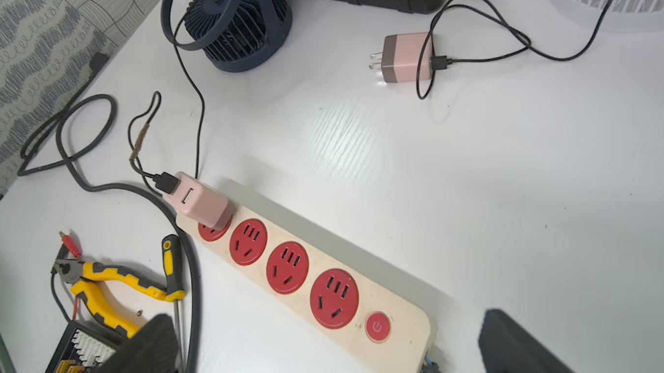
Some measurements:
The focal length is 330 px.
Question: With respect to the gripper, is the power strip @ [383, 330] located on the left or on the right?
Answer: right

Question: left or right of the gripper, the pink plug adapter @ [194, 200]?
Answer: left

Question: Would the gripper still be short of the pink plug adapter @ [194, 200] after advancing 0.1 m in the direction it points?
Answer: yes

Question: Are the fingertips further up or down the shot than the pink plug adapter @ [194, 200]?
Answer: down

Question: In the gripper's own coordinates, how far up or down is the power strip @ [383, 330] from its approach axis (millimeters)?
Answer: 114 mm down

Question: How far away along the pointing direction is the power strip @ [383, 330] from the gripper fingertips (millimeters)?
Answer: about 83 mm

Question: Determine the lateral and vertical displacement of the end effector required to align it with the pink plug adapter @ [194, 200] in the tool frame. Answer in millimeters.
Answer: 108 mm to the left, 68 mm down

